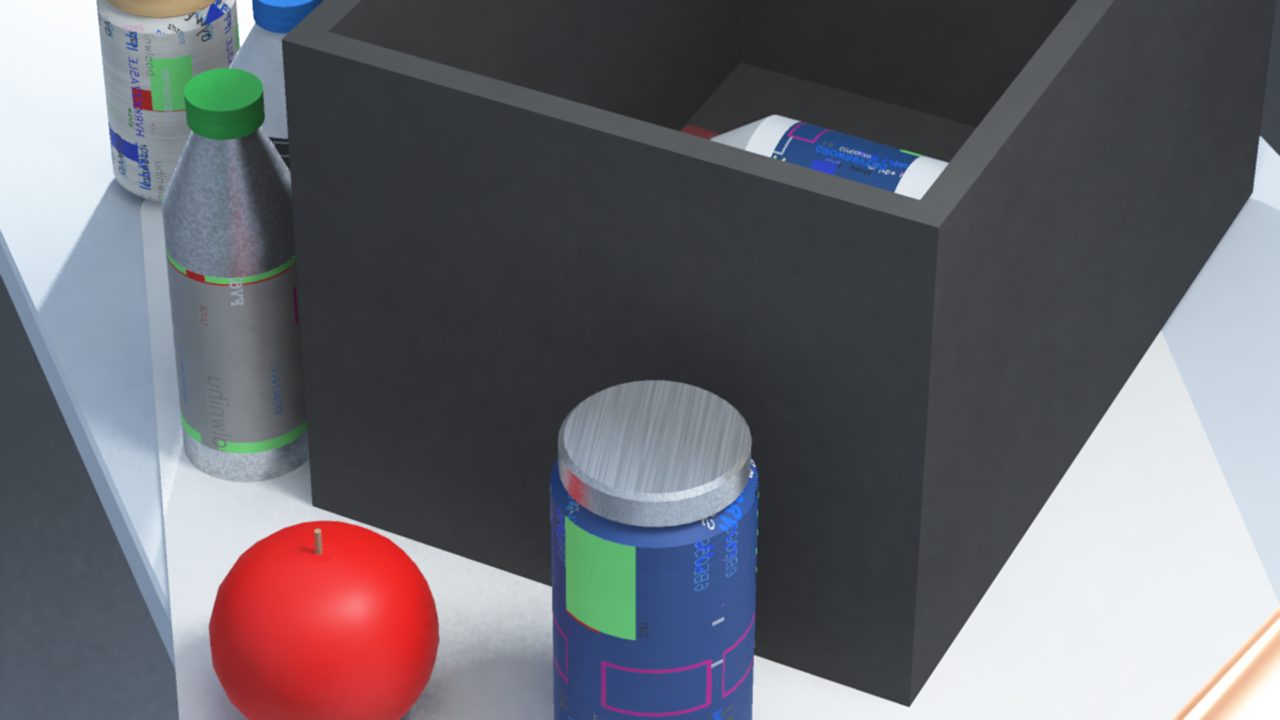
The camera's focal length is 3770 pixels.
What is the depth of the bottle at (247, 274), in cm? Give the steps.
True size ≈ 5.0 cm
Edges: (168, 279), (296, 271)
Apparent size = sqrt((296 - 168)^2 + (279 - 271)^2) = 128 px
Distance from the camera = focal length * true size / apparent size = 3770 * 5.0 / 128 = 147.3 cm
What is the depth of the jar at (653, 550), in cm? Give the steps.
True size ≈ 7.2 cm
Edges: (551, 550), (756, 550)
Apparent size = 756 - 551 = 205 px
Distance from the camera = focal length * true size / apparent size = 3770 * 7.2 / 205 = 132.4 cm
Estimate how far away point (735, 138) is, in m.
1.62
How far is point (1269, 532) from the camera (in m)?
1.50
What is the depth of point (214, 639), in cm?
136.9
